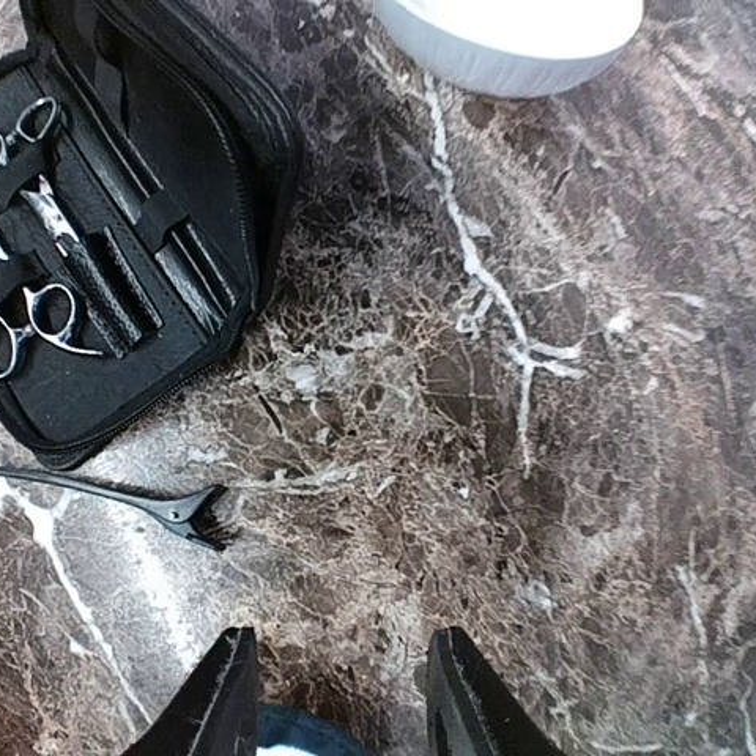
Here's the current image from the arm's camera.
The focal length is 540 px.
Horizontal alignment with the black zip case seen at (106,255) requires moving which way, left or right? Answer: left
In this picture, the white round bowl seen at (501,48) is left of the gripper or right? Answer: right
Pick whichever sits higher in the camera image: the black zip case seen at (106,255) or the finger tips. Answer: the black zip case seen at (106,255)
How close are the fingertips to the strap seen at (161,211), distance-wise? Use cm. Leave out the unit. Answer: 17.7
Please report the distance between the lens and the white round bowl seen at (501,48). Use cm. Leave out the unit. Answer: 15.8
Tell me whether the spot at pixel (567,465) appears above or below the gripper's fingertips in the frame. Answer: above
